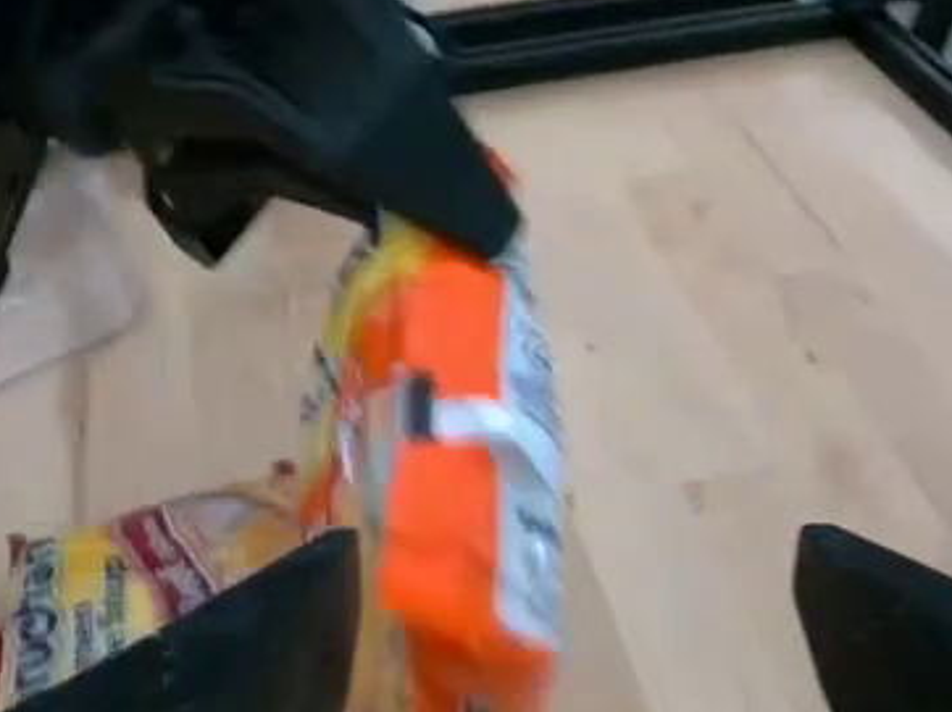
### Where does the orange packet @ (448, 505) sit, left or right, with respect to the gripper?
Left.

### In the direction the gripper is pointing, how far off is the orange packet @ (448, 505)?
About 24 millimeters.

